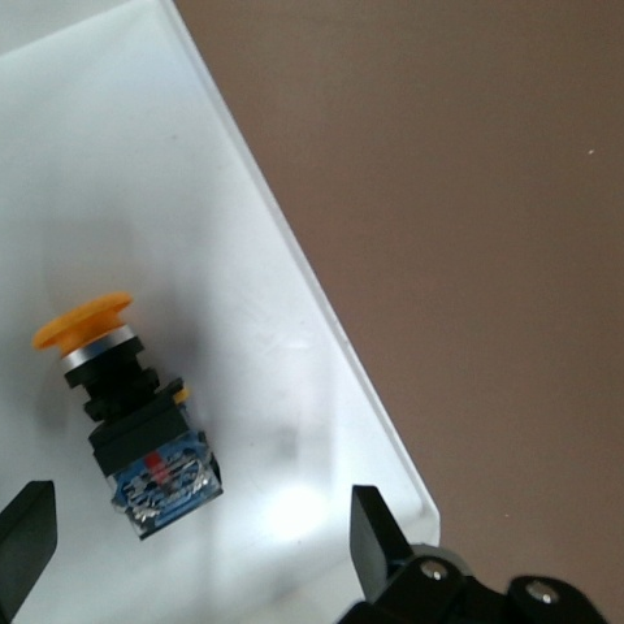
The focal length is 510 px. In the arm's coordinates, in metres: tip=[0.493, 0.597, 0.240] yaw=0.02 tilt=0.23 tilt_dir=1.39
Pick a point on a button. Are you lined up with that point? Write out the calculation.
Button: pixel (128, 404)
Going straight down, the gripper lands at: (208, 487)
Offset right in the picture: about -0.028 m
Offset up in the picture: about 0.030 m
Picture right, in the arm's axes = (cos(yaw), sin(yaw)) = (cos(0.02), sin(0.02)) = (1.000, 0.020)
Picture up, in the arm's axes = (-sin(yaw), cos(yaw)) = (-0.020, 1.000)
Move = offset right * picture right + offset up * picture up = -0.028 * (1.000, 0.020) + 0.030 * (-0.020, 1.000) = (-0.029, 0.029) m
Target = tip + move = (0.493, 0.597) + (-0.029, 0.029) = (0.464, 0.626) m
Distance to move = sqrt((-0.029)^2 + 0.029^2) = 0.041 m
Lined up (within 0.02 m)? 0.041 >= 0.02, so no
